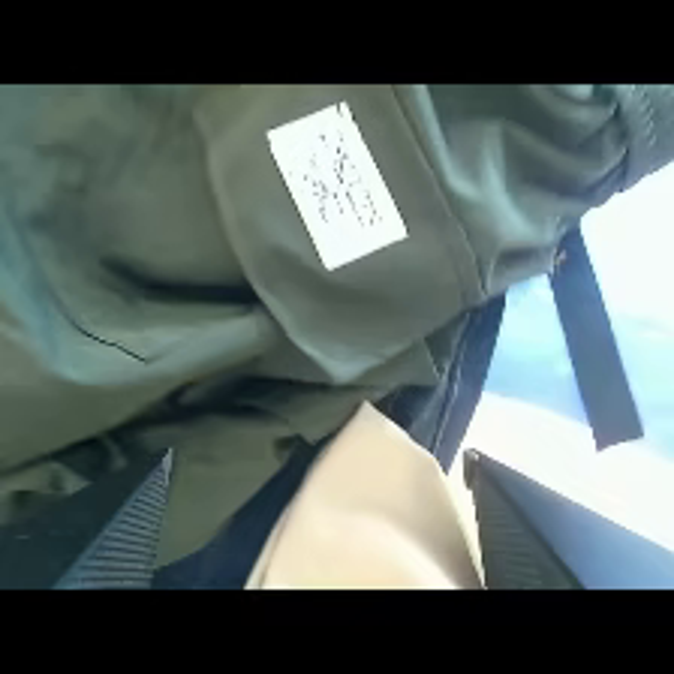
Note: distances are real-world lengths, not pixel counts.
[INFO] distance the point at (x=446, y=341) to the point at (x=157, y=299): 116 mm.
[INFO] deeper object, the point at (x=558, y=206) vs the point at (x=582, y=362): The point at (x=582, y=362).
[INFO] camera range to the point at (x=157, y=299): 273 mm.
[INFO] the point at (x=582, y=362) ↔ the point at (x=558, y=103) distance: 132 mm.
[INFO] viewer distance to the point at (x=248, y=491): 281 mm.
